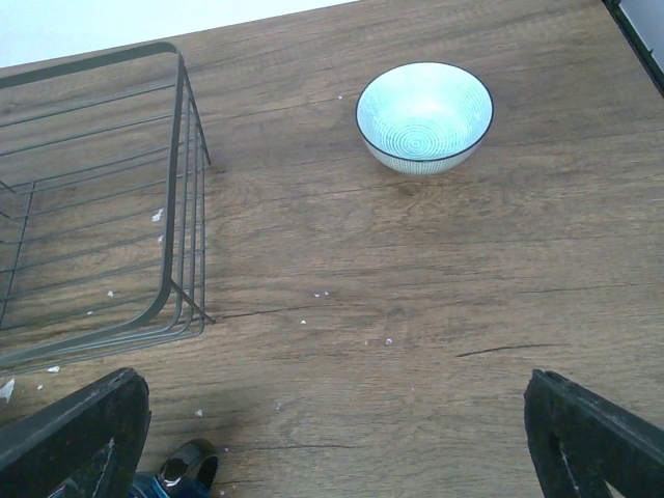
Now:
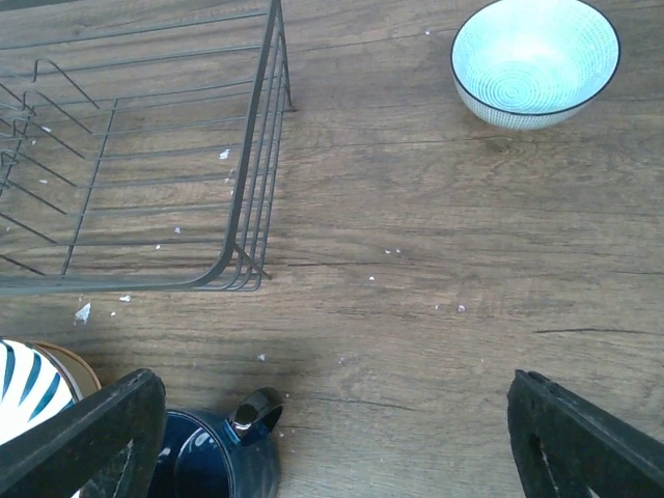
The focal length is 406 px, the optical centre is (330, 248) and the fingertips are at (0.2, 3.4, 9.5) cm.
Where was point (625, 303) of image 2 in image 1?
[531, 320]
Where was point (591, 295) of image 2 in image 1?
[503, 316]
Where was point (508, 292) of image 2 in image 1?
[430, 321]
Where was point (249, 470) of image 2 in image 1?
out of view
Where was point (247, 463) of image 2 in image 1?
out of view
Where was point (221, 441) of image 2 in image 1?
out of view
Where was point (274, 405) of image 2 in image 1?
[206, 455]
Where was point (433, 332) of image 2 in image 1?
[364, 367]
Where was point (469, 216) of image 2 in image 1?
[389, 255]
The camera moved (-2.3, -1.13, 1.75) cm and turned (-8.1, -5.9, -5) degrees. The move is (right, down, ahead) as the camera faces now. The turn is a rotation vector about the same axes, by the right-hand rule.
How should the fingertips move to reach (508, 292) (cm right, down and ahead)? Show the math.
In image 1: (430, 321)
Lens distortion: small
With the camera's turn undone = (430, 321) rotated by (8.1, 5.9, 5) degrees = (469, 275)
Parallax in x = 469 − 508 = -39 px
Pixels from centre = 469 − 330 = 139 px
Depth = (focal length × move right − pixels from centre × move ahead) ÷ parallax = (406 × (-2.3) − 139 × 1.75) ÷ (-39) = (-933.8 − 243.25) ÷ (-39) = -1177.05 ÷ (-39) = 30.2 cm
Right of the camera = (x − centre x) × depth ÷ focal length = (508 − 330) × 30.2 ÷ 406 = 13.2 cm
Down from the camera = (y − centre y) × depth ÷ focal length = (292 − 248) × 30.2 ÷ 406 = 3.3 cm
Offset = (right, down, depth) − fingertips = (13.2, 3.3, 30.2) − (0.2, 3.4, 9.5) = (13.0, -0.1, 20.7) cm
Between the fingers? no
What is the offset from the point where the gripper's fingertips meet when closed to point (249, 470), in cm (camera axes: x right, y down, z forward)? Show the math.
In image 1: out of view, so can't triangulate
Depth ≈ 22.8 cm
Right of the camera = (x − centre x) × depth ÷ focal length = (249 − 330) × 22.8 ÷ 406 = -4.5 cm
Down from the camera = (y − centre y) × depth ÷ focal length = (470 − 248) × 22.8 ÷ 406 = 12.5 cm
Offset = (right, down, depth) − fingertips = (-4.5, 12.5, 22.8) − (0.2, 3.4, 9.5) = (-4.7, 9.1, 13.3) cm
Between the fingers? no
